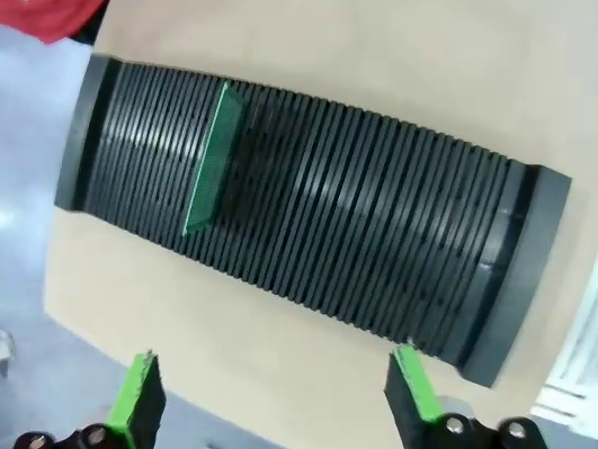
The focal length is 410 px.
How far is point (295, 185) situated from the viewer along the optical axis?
0.350 metres

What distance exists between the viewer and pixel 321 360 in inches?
14.31

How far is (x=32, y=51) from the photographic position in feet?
5.432

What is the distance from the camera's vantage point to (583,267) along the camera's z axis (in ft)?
0.993

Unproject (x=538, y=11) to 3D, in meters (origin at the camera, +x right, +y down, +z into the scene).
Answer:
(0.229, -0.204, 0.303)

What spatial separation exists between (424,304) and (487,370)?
0.077m

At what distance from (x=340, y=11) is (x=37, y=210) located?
1814 millimetres

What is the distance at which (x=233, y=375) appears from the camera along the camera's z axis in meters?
0.398

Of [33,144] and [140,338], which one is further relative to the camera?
[33,144]

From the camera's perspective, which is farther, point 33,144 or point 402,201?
point 33,144

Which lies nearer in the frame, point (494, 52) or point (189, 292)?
point (494, 52)

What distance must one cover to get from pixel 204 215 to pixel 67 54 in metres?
1.757

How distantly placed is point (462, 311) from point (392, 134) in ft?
0.511

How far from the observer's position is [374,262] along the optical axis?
1.098ft

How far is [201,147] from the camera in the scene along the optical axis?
378mm

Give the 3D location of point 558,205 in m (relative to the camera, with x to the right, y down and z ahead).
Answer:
(0.198, -0.017, 0.269)

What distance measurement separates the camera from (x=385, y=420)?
13.77 inches

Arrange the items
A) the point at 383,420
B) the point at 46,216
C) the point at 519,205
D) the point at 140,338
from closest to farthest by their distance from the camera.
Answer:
the point at 519,205 → the point at 383,420 → the point at 140,338 → the point at 46,216

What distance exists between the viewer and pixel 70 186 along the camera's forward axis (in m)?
0.401

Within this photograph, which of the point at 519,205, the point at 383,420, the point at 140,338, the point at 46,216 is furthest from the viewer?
the point at 46,216

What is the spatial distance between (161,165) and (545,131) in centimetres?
36.5

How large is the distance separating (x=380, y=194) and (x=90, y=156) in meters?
0.311

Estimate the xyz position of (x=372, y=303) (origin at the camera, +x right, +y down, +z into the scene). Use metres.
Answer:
(0.062, 0.066, 0.337)
